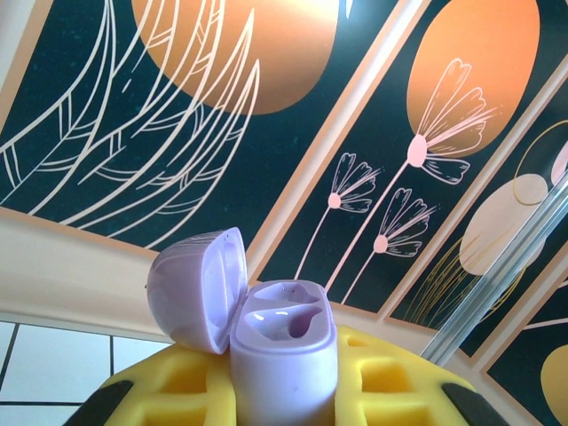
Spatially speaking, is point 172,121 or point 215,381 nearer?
point 215,381

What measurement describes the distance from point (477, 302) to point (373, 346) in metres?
0.89

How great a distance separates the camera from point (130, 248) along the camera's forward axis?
0.44 m

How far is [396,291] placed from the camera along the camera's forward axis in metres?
0.71

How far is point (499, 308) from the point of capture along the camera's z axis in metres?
0.81

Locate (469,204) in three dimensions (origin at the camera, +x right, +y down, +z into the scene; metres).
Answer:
(0.365, -0.020, 0.678)

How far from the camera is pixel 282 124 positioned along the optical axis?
44.6 centimetres

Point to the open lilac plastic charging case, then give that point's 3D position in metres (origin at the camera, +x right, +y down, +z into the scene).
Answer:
[285,346], at (0.001, 0.023, 0.060)

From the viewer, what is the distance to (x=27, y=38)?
0.31 m

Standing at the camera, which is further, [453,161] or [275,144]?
[453,161]

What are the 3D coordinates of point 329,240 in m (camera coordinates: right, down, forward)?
(0.077, 0.042, 0.570)

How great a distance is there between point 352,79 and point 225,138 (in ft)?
0.60

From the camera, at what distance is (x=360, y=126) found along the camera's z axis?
49.5 cm

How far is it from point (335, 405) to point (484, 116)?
64.9 cm

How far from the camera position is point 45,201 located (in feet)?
1.23

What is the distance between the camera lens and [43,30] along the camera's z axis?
31.3 centimetres

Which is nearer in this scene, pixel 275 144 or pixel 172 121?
pixel 172 121

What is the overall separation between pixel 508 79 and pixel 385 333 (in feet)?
1.76
